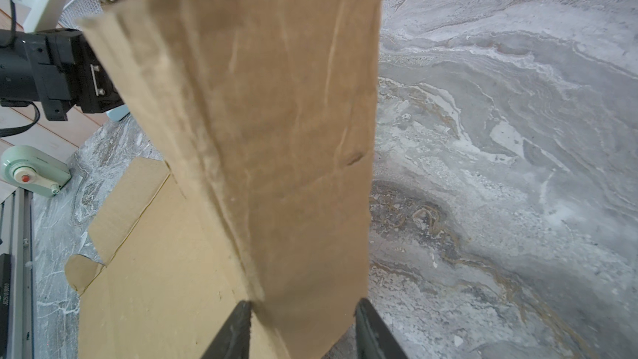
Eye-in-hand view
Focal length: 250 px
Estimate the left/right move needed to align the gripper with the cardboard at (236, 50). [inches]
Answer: 0.5 left
